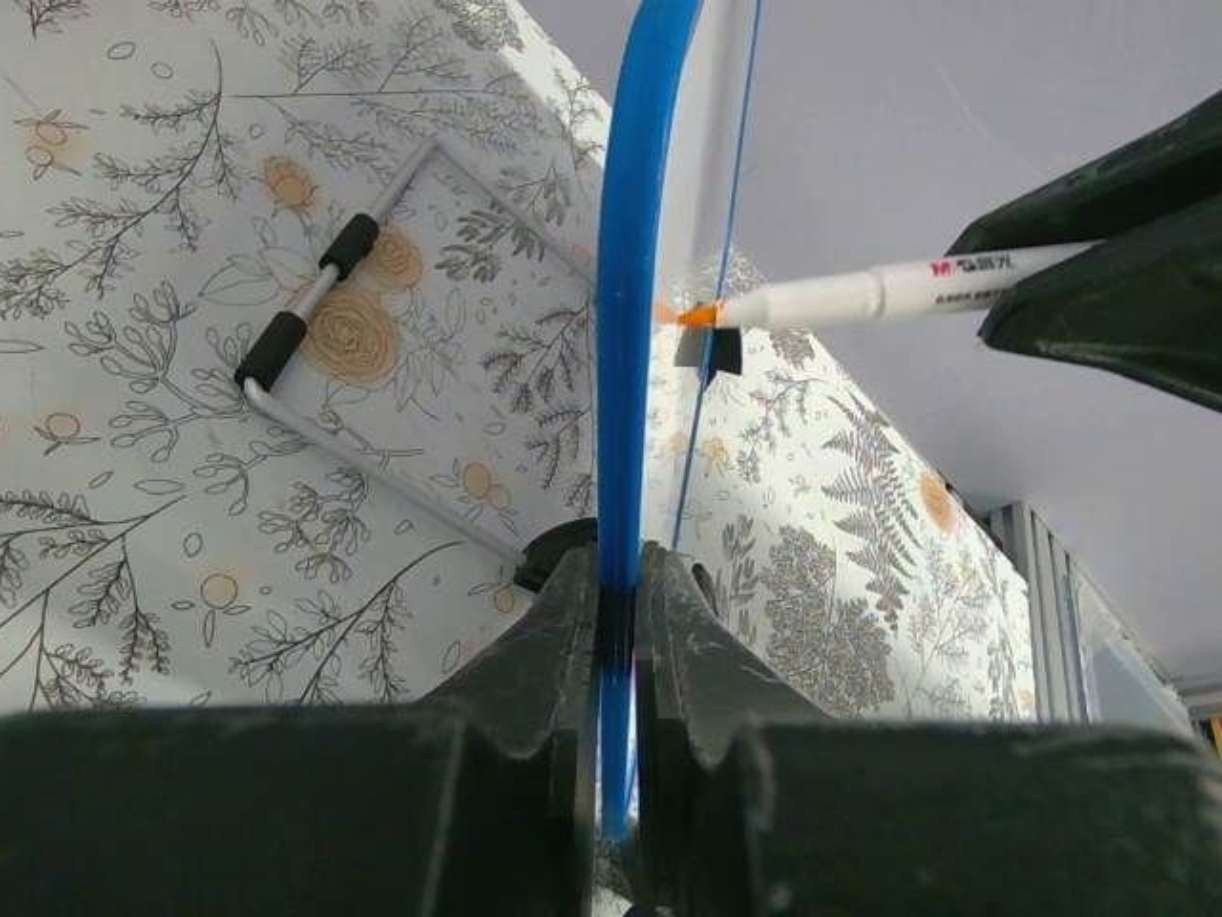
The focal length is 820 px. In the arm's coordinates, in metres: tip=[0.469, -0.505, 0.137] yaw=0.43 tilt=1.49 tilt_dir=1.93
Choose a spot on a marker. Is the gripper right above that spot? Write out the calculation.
Marker: at (948, 285)
Where the gripper would land: (340, 715)
Error right in the image ≈ 0.019 m
Error up in the image ≈ 0.039 m
Image right, in the arm's axes = (cos(yaw), sin(yaw)) = (cos(0.43), sin(0.43)) = (0.909, 0.417)
Image up, in the arm's axes = (-sin(yaw), cos(yaw)) = (-0.417, 0.909)
Move = error right * image right + error up * image up = 0.019 * (0.909, 0.417) + 0.039 * (-0.417, 0.909) = (0.001, 0.043) m
New position = tip + move = (0.469, -0.505) + (0.001, 0.043) = (0.470, -0.462) m
Length of the move = sqrt(0.001^2 + 0.043^2) = 0.043 m
Lined up (within 0.02 m)? 0.043 >= 0.02, so no
